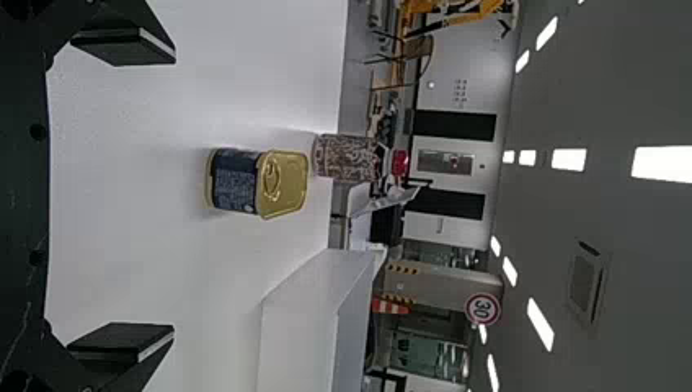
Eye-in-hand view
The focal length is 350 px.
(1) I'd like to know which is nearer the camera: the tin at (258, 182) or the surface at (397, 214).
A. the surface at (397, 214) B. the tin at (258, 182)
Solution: B
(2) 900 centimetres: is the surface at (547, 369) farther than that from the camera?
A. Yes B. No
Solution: B
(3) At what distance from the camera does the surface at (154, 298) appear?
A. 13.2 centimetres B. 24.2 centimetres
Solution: B
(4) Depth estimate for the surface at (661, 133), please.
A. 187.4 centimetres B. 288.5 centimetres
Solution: B
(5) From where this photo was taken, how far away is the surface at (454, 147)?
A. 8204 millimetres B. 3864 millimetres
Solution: A
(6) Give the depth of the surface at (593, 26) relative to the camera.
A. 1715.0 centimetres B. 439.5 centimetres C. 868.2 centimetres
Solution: B
